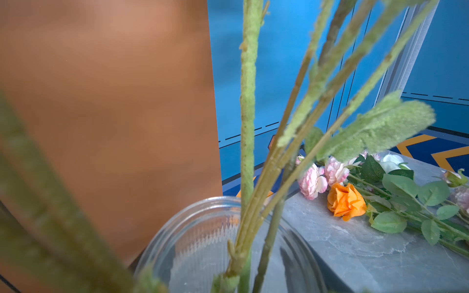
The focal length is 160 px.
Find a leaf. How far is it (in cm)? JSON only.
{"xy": [389, 223], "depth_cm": 28.2}
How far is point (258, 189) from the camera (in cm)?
7.3
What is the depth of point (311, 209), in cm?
33.1
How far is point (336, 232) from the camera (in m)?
0.288
